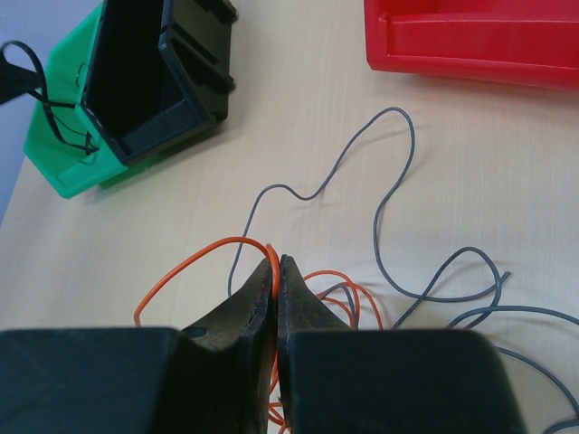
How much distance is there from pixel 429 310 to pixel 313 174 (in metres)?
0.116

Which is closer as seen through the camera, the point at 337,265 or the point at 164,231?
the point at 337,265

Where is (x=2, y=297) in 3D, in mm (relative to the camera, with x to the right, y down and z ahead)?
(-416, 112, 509)

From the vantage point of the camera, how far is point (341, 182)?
9.15 inches

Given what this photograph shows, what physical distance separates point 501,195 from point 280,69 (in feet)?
0.667

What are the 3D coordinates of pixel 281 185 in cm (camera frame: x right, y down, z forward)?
(-0.7, -2.5, 26.1)

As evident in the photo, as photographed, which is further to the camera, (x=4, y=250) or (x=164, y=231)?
(x=4, y=250)

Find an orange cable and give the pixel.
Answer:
(194, 258)

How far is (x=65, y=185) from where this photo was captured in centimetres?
40.3

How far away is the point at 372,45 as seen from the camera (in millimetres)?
201

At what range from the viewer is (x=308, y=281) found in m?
0.225

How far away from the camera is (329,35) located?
0.915ft

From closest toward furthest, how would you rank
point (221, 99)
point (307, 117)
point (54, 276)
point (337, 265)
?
point (337, 265)
point (307, 117)
point (221, 99)
point (54, 276)

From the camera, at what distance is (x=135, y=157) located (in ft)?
1.117

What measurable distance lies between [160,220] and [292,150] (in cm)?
15.2

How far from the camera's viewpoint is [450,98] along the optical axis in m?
0.206

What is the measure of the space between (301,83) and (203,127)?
90mm

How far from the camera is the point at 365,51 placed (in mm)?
253
